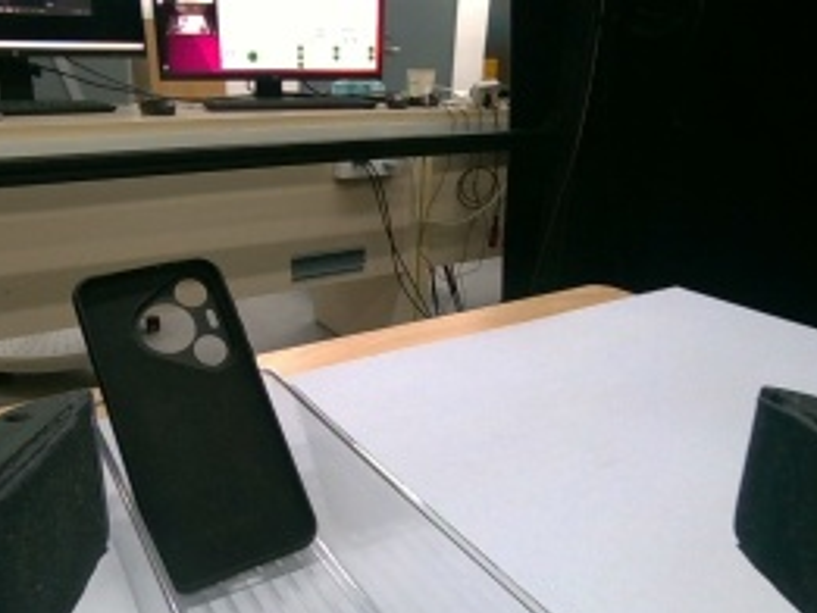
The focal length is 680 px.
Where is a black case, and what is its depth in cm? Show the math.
Pixel: (208, 461)
Edge pixels: (134, 269), (247, 567)
Size in the image = √((247 - 134)² + (567 - 269)²) = 319 px
Actual size ≈ 16.5 cm
Depth = focal length · actual size / size in the image = 680 · 16.5 / 319 = 35.2 cm
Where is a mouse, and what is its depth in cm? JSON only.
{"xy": [158, 104], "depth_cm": 149.1}
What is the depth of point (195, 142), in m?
1.426
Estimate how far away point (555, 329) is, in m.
0.627
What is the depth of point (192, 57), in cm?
175.5
